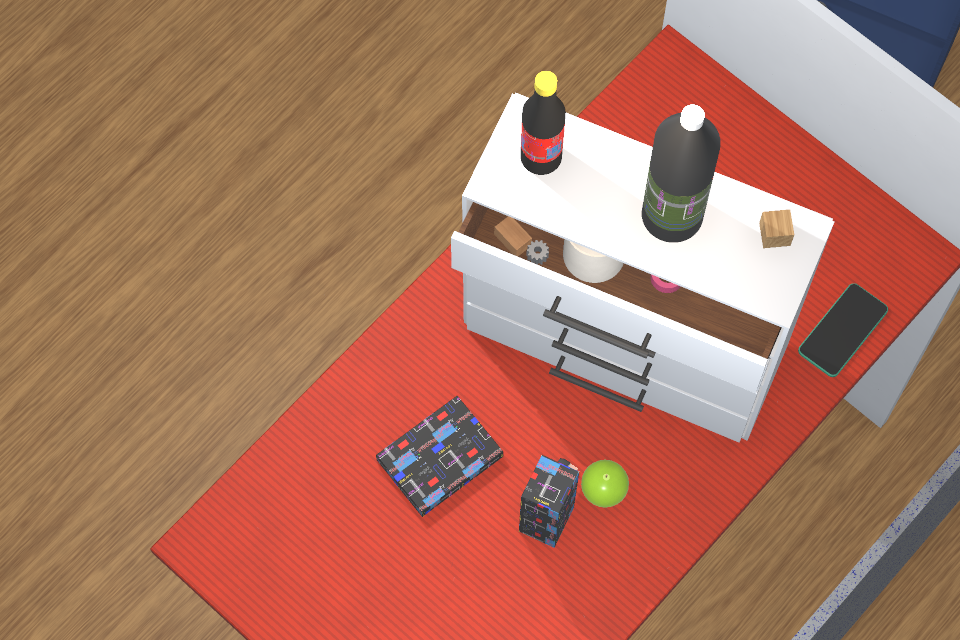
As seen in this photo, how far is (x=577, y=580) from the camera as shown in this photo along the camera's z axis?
3.386m

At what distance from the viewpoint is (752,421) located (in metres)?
3.385

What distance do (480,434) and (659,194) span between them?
2.188 ft

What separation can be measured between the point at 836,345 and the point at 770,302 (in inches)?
21.01

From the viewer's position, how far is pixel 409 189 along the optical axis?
4.598 metres

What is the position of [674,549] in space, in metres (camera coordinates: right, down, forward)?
(0.306, 0.362, 3.405)

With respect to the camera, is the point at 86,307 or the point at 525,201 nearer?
the point at 525,201

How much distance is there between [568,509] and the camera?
3350mm

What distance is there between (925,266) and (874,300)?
0.364 feet

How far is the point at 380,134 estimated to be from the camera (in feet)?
15.241

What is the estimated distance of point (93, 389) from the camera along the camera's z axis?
14.539 feet

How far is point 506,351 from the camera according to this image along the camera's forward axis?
352.6cm

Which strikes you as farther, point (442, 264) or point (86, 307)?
point (86, 307)

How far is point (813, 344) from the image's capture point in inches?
138.69

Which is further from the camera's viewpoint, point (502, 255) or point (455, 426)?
point (455, 426)

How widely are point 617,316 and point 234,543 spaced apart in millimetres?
764

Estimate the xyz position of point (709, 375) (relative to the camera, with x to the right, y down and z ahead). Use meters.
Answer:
(0.346, 0.084, 3.258)
